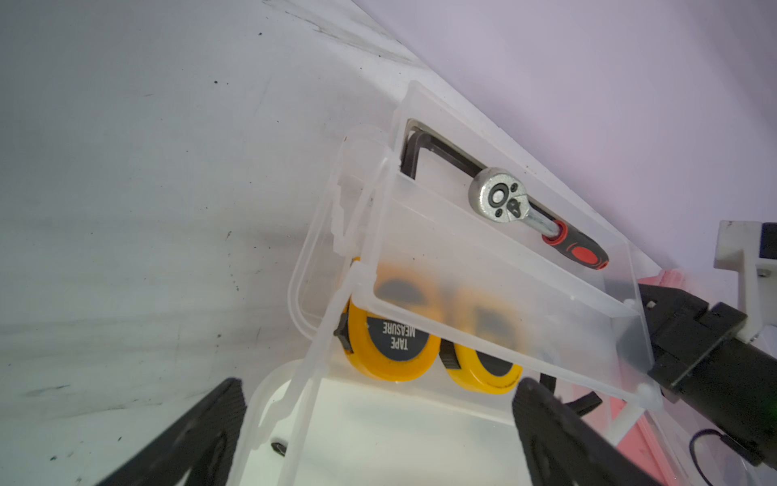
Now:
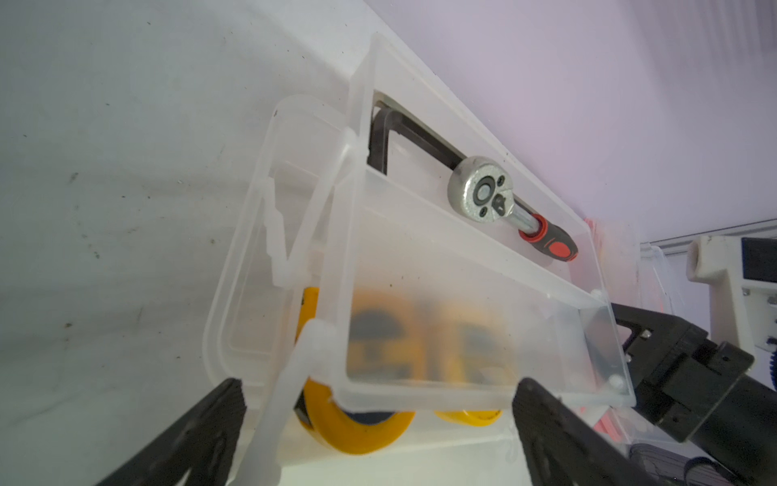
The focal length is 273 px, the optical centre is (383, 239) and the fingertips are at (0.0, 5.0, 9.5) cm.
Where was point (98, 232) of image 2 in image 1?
[239, 272]
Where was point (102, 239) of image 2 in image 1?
[241, 277]
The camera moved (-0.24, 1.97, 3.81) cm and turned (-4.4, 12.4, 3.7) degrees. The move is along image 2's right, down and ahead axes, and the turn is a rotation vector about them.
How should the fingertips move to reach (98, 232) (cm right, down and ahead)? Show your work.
In image 1: (239, 272)
Lens distortion: small
Corrected for the turn = (239, 272) rotated by (4.4, -12.4, -3.7) degrees = (156, 267)
Parallax in x = 156 - 98 = 58 px
Pixels from centre = 156 - 383 = -227 px
Depth = (focal length * move right - pixels from centre * move ahead) / parallax = (273 * (-0.24) - (-227) * 3.81) / 58 = (-65.52 - (-864.87)) / 58 = 799.35 / 58 = 13.8 cm
Right of the camera = (x - centre x) * depth / focal length = (98 - 383) * 13.8 / 273 = -14.4 cm
Down from the camera = (y - centre y) * depth / focal length = (232 - 239) * 13.8 / 273 = -0.4 cm
From the fingertips = (right, down, depth) - fingertips = (-14.4, -0.4, 13.8) - (0.0, 5.0, 9.5) = (-14.4, -5.4, 4.3) cm
Is that point where the fingertips would close? no
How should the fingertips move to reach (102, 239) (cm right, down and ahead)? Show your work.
In image 1: (241, 277)
Lens distortion: small
Corrected for the turn = (241, 277) rotated by (4.4, -12.4, -3.7) degrees = (160, 272)
Parallax in x = 160 - 102 = 58 px
Pixels from centre = 160 - 383 = -223 px
Depth = (focal length * move right - pixels from centre * move ahead) / parallax = (273 * (-0.24) - (-223) * 3.81) / 58 = (-65.52 - (-849.63)) / 58 = 784.11 / 58 = 13.5 cm
Right of the camera = (x - centre x) * depth / focal length = (102 - 383) * 13.5 / 273 = -13.9 cm
Down from the camera = (y - centre y) * depth / focal length = (239 - 239) * 13.5 / 273 = 0.0 cm
From the fingertips = (right, down, depth) - fingertips = (-13.9, 0.0, 13.5) - (0.0, 5.0, 9.5) = (-13.9, -5.0, 4.0) cm
Is that point where the fingertips would close? no
